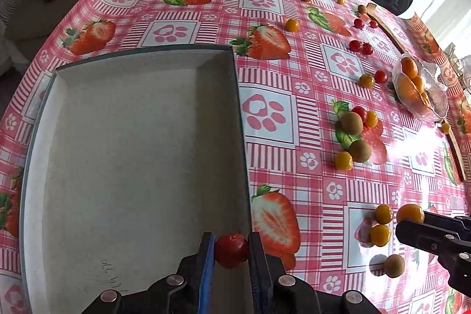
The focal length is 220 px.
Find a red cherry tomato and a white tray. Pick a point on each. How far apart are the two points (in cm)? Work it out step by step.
Red cherry tomato: at (230, 247), depth: about 11.5 cm
White tray: at (136, 165), depth: about 18.5 cm
Offset in the image plane: about 10.0 cm
Depth offset = 18.5 - 11.5 = 7.0 cm
Straight-line distance = sqrt(offset in the image plane^2 + depth offset^2) = sqrt(10.0^2 + 7.0^2) = 12.2 cm
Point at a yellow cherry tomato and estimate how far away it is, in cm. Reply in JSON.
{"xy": [413, 212], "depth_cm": 12.4}
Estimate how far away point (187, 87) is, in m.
0.212
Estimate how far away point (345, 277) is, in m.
0.183
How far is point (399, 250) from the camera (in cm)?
19.6
